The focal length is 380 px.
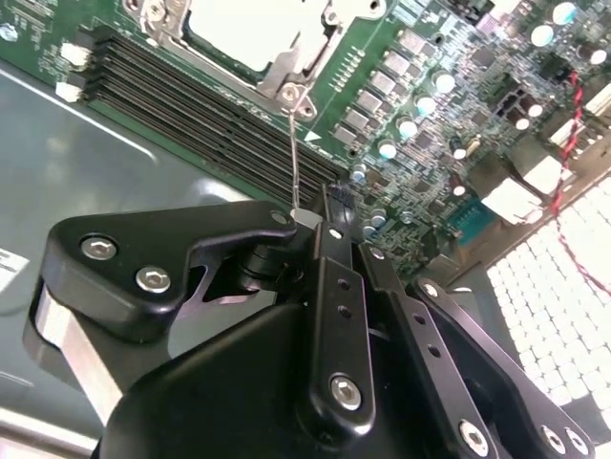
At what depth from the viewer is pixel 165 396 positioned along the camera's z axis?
0.057 m

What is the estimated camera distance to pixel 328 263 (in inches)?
3.97

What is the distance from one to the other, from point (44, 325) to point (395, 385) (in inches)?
2.91

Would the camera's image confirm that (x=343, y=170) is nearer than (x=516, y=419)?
No

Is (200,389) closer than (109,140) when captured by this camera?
Yes

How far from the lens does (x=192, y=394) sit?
5.9 cm

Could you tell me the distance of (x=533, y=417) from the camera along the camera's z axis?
8.3 cm

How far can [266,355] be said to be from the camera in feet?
0.241

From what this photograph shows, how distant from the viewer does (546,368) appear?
0.141 meters

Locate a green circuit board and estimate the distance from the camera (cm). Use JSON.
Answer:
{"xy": [430, 116], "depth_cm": 18.6}

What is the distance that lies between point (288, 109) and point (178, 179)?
0.073 meters

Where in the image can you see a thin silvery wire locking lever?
[294, 155]

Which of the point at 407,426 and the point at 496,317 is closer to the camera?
the point at 407,426

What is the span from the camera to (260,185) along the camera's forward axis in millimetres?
220

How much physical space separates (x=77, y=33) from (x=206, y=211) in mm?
126

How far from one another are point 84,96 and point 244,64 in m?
0.083

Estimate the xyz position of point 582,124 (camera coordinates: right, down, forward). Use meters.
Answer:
(0.123, -0.045, 0.166)

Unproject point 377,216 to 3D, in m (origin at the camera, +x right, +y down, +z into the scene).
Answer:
(0.042, -0.006, 0.216)

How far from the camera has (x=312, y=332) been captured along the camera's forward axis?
0.076 m
